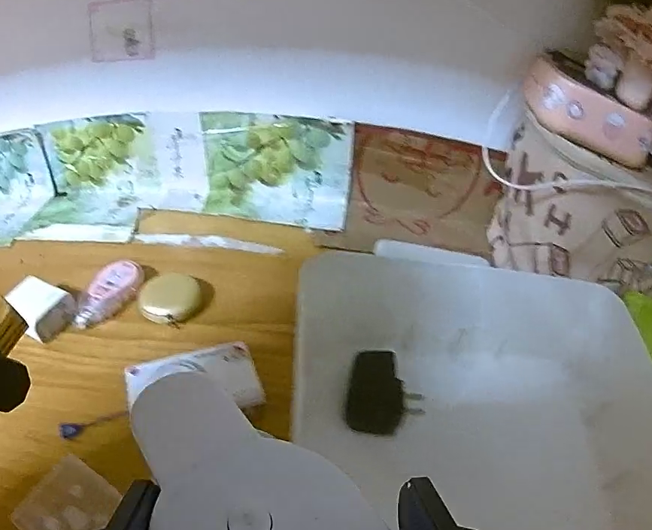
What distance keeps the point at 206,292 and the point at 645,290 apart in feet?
1.31

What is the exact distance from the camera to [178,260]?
42.3 cm

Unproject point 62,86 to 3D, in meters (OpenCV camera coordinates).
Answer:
(-0.281, -0.216, 0.432)

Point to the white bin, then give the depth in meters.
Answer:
[540, 302], 0.318 meters

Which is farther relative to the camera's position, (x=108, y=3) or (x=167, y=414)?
(x=108, y=3)

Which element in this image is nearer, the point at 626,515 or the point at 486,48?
the point at 626,515

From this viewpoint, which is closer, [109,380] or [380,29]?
[109,380]

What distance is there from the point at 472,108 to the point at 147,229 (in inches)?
13.81

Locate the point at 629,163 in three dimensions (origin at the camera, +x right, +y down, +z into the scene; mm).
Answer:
(249, -98, 320)

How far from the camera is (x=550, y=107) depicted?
0.32 m

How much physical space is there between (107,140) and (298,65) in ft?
0.76

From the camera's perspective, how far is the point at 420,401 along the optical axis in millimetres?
315

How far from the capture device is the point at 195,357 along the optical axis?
0.31 meters

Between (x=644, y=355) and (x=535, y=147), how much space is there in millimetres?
186

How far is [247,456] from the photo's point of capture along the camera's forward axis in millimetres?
101

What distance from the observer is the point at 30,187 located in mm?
514

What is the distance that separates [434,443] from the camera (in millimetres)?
290

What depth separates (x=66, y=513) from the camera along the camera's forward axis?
22.5 centimetres
